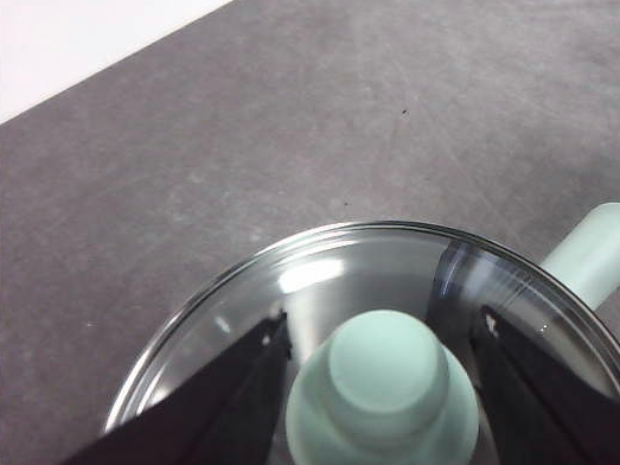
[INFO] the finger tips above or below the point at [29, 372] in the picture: above
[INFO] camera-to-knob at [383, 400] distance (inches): 4.7
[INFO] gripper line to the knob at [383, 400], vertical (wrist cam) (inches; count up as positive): -0.5
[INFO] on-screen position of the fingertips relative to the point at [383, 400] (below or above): above
